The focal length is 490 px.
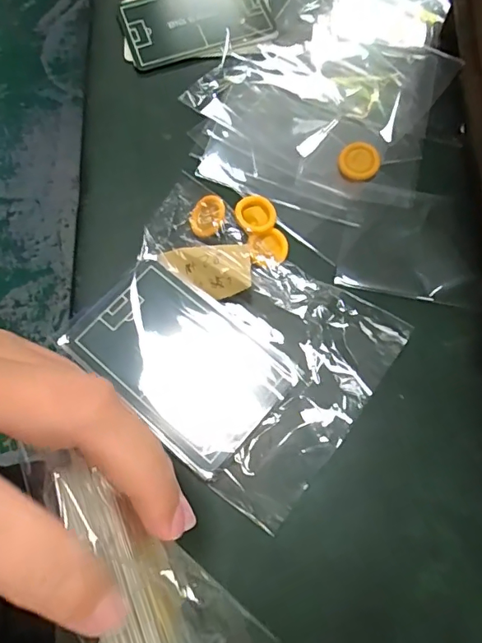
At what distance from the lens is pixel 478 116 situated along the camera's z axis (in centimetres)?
23.7

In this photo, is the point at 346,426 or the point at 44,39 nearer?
the point at 346,426

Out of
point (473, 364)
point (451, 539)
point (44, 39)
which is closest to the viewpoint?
point (451, 539)

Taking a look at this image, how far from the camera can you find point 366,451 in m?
0.206

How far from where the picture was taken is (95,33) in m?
0.285

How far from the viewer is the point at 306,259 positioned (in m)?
0.234

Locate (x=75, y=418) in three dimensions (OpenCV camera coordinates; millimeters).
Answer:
(-41, 24, 120)

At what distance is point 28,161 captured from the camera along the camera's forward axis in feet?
3.790

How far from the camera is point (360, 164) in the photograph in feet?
0.814

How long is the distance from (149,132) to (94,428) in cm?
18.9

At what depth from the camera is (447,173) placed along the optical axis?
0.249 m

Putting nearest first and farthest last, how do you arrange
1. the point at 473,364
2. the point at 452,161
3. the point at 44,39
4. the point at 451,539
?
the point at 451,539, the point at 473,364, the point at 452,161, the point at 44,39

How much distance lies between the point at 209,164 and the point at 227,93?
0.047 metres

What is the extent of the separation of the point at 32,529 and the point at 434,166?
0.788ft

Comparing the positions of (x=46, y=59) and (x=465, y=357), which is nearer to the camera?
(x=465, y=357)

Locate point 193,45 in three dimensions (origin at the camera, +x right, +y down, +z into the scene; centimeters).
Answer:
(-2.7, -15.8, 27.9)

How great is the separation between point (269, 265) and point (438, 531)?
132 mm

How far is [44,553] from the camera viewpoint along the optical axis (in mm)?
98

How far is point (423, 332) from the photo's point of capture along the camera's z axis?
0.217 metres

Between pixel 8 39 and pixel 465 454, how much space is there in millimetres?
1579

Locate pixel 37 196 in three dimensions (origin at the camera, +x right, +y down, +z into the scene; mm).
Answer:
(-481, -296, 1151)

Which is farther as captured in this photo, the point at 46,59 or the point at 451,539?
the point at 46,59

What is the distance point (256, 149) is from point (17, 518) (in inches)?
8.40
